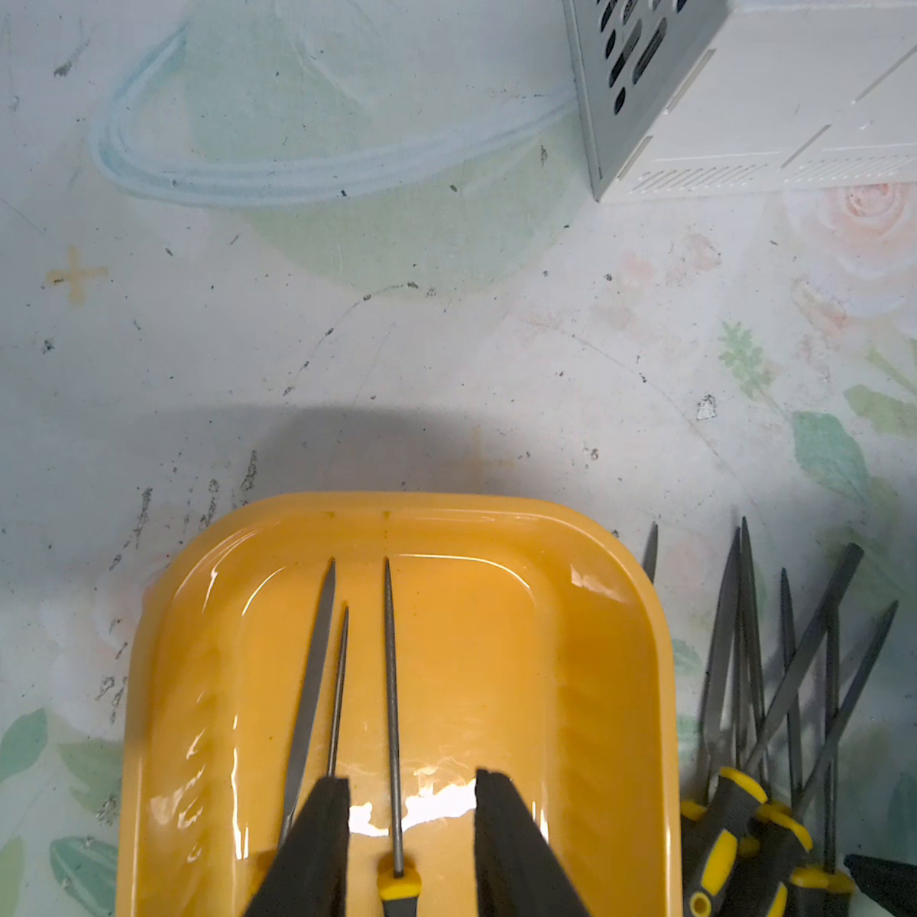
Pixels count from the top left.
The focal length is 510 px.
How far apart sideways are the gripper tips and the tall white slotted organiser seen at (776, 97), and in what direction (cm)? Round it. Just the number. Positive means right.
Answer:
14
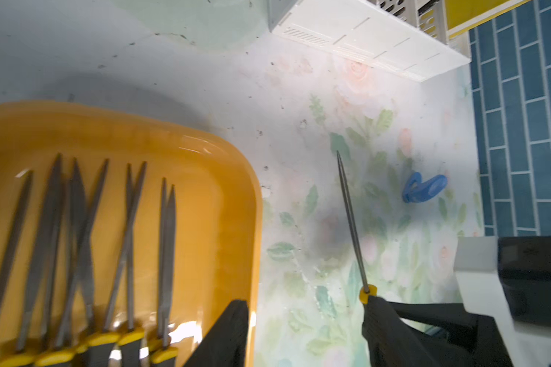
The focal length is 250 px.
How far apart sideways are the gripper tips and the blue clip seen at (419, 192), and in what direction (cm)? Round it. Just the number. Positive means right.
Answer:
18
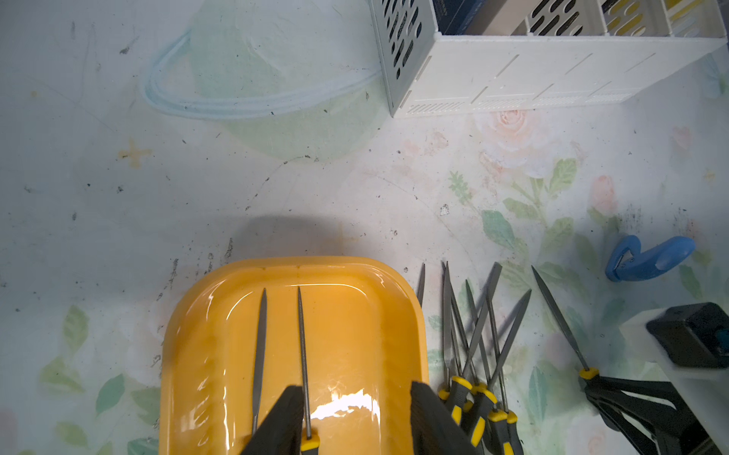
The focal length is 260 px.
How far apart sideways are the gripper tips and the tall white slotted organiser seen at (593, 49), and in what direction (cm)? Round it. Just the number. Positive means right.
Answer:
21
